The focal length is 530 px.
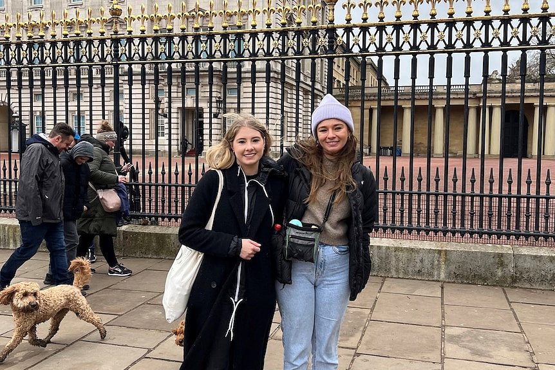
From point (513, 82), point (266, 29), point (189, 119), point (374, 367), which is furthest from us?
point (513, 82)

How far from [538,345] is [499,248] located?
6.33 ft

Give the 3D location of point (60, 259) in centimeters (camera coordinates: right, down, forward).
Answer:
(-223, 76, 549)

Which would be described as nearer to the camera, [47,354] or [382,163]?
[47,354]

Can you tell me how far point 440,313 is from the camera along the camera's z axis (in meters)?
5.05

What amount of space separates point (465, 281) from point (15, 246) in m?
6.15

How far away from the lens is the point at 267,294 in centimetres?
284

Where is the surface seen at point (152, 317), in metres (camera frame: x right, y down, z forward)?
(-1.14, 1.21, 4.87)

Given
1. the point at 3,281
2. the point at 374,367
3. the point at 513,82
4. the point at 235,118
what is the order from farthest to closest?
1. the point at 513,82
2. the point at 3,281
3. the point at 374,367
4. the point at 235,118

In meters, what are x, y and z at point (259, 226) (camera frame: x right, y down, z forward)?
(-0.09, 0.22, 2.81)

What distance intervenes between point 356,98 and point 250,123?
22044mm

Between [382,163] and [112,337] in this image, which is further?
[382,163]

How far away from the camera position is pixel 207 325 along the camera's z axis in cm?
281

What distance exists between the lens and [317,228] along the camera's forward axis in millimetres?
2760

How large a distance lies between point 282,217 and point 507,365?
86.1 inches

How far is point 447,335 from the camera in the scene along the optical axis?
14.6 ft

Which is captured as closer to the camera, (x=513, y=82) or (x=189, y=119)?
(x=189, y=119)

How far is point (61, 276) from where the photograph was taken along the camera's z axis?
17.9ft

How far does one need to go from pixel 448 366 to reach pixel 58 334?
3097mm

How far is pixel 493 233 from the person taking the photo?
6164 mm

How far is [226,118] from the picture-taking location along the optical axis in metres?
2.91

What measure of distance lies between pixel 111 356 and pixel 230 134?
2.17 meters

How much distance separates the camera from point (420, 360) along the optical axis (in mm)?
3932
